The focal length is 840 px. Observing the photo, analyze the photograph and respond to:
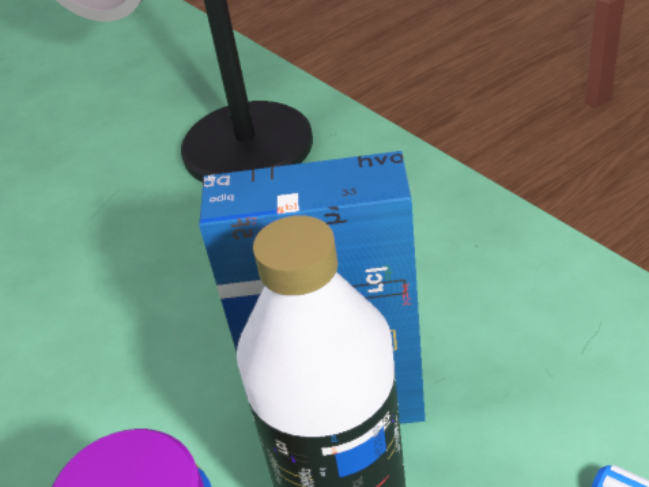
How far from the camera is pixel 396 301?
1.324ft

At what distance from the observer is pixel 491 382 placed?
0.485 metres

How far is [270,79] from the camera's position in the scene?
2.505 ft

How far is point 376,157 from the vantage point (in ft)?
1.266

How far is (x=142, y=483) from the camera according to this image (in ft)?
0.998

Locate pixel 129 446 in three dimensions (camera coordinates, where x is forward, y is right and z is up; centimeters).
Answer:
(31.7, -7.4, -7.7)

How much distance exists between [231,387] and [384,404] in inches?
7.09

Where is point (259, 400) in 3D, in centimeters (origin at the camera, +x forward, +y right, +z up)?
(33.4, -2.6, -6.3)

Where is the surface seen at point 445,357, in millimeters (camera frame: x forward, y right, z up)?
(503, 73, -68)

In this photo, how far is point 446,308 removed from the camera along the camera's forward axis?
53.2cm

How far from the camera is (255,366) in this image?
0.330 meters

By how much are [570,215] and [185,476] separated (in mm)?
1590

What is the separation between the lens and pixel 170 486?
30.2 centimetres

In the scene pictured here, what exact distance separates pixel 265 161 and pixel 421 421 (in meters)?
0.262

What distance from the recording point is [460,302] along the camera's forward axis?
1.752 feet
